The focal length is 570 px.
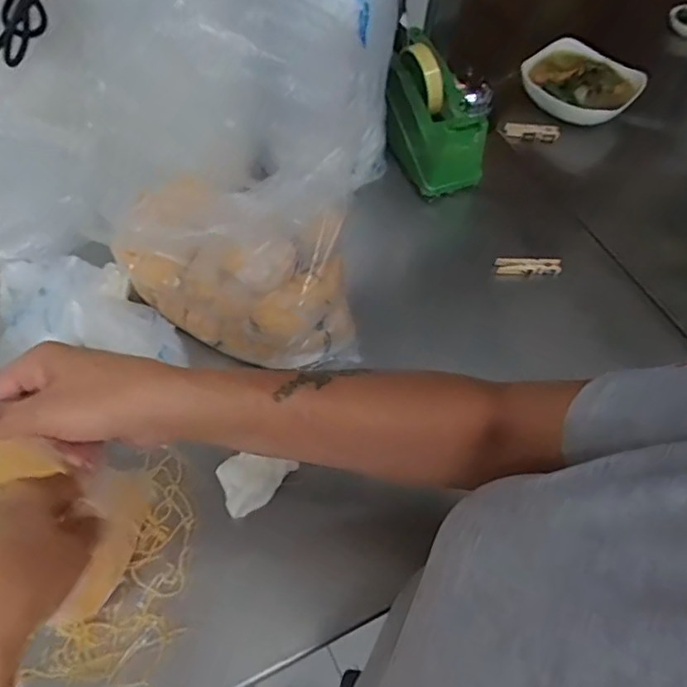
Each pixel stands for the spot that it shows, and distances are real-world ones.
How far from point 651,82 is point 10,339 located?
881 mm

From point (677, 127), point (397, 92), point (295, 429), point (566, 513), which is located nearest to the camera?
point (566, 513)

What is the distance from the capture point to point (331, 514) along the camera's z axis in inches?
20.28

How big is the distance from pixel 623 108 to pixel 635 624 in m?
0.78

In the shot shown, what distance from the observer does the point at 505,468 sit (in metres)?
0.36

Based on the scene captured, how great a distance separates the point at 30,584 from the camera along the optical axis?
24.2 centimetres

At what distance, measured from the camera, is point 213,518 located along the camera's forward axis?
480 millimetres

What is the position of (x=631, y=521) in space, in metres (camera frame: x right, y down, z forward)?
(0.116, 0.071, 0.229)

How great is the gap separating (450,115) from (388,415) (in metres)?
0.45

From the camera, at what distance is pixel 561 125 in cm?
79.7

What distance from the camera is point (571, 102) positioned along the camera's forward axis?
788 millimetres

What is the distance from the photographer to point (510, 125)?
767 mm

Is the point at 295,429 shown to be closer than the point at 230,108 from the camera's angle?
Yes

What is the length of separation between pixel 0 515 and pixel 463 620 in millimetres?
217

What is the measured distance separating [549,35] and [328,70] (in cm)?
90.0

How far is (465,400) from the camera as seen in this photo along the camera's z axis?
361 millimetres

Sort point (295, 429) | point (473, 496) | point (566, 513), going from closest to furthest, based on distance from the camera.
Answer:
1. point (566, 513)
2. point (473, 496)
3. point (295, 429)

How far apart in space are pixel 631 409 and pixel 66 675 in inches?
16.75

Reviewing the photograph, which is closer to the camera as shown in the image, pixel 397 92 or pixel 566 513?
pixel 566 513

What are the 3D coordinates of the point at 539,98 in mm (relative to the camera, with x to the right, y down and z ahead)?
(275, -344, 802)

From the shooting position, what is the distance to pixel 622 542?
0.742 ft

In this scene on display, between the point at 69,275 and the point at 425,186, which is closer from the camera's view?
the point at 69,275

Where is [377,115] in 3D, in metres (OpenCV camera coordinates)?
(0.039, -0.263, 0.658)
